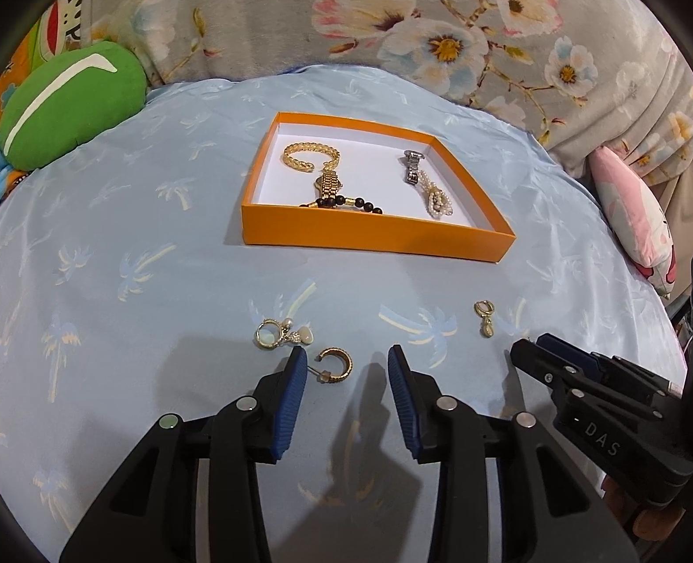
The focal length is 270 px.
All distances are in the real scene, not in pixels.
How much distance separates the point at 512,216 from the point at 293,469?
0.34m

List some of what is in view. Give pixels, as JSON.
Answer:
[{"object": "pink cushion", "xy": [633, 216]}, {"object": "gold hoop", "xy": [335, 364]}]

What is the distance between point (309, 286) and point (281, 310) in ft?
0.08

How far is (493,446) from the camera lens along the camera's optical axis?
62 millimetres

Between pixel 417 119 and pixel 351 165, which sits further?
pixel 417 119

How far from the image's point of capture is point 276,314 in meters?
0.14

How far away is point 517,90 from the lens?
40.3 centimetres

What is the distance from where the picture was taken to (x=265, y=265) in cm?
16.3

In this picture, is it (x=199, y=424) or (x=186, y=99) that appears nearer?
(x=199, y=424)

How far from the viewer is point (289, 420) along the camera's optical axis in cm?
8.2

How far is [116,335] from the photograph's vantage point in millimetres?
110

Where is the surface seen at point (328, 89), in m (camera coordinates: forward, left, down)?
(0.384, 0.032, -0.335)

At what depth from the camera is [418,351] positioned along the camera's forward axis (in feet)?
0.48

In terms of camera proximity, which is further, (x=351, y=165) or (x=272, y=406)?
(x=351, y=165)

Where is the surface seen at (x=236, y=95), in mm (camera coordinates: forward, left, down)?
(340, 181, -306)

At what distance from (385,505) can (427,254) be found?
166 mm

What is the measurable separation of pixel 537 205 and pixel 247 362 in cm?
41.1

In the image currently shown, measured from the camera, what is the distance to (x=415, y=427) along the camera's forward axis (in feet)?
0.23
